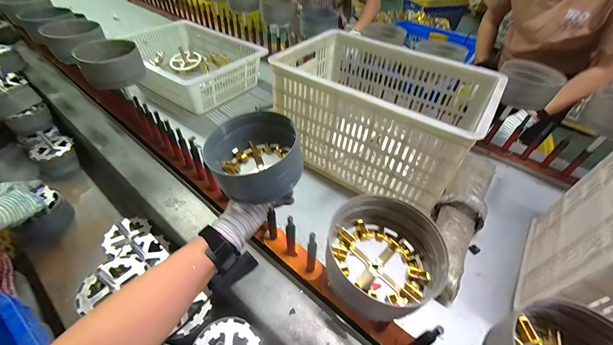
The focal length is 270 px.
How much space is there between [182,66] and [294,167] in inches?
40.90

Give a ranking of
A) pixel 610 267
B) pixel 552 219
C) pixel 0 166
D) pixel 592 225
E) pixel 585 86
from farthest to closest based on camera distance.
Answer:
1. pixel 0 166
2. pixel 585 86
3. pixel 552 219
4. pixel 592 225
5. pixel 610 267

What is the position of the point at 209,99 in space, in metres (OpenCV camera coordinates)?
(-0.330, -0.250, 0.915)

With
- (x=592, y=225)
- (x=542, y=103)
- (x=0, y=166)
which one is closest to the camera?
(x=592, y=225)

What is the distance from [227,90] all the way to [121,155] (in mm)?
399

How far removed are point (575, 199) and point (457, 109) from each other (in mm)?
312

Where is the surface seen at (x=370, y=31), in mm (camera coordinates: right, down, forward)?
(200, -439, 836)

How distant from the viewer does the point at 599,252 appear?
37.9cm

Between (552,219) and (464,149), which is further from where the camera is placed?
(552,219)

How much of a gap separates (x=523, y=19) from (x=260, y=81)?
983 mm

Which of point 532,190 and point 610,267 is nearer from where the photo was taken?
point 610,267

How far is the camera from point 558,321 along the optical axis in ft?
0.991

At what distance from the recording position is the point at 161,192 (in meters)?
0.690

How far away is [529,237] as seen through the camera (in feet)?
2.016

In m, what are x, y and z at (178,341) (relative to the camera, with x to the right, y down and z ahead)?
(-0.261, 0.344, 0.545)

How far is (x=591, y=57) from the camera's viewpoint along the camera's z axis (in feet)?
2.942

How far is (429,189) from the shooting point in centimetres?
55.4

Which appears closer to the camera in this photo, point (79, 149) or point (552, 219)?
point (552, 219)

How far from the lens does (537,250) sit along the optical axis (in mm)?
556

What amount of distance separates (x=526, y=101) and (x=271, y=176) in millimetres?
723

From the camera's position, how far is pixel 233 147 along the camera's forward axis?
44.8 centimetres

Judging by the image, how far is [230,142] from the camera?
0.437 meters

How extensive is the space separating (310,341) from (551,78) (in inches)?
32.10
